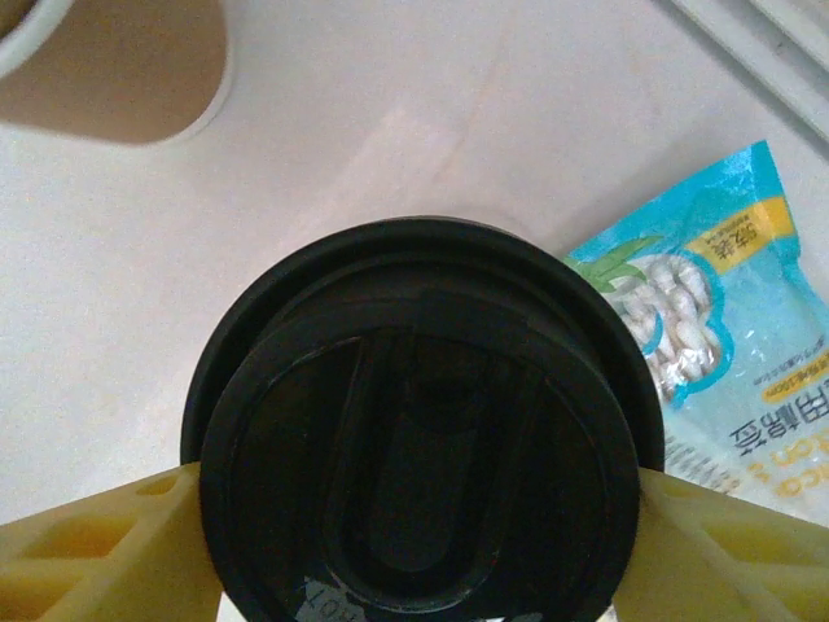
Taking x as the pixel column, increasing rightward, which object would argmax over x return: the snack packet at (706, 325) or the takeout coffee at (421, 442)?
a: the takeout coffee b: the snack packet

b: the snack packet

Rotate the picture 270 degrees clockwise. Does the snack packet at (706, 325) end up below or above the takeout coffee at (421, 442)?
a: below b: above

b: above

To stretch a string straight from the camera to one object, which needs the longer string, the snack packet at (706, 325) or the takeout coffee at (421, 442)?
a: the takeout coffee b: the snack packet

b: the snack packet

